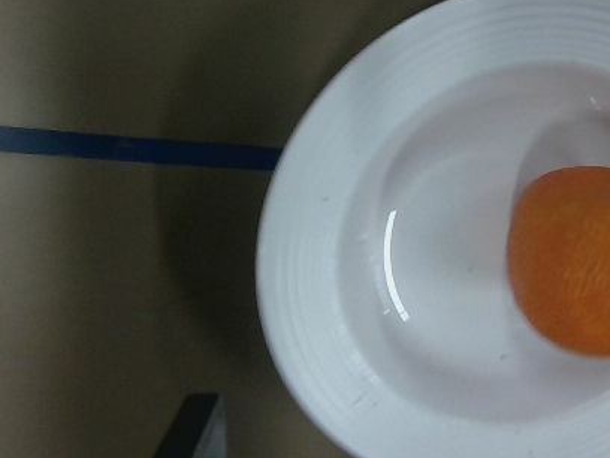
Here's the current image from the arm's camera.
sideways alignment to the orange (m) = right by 0.07
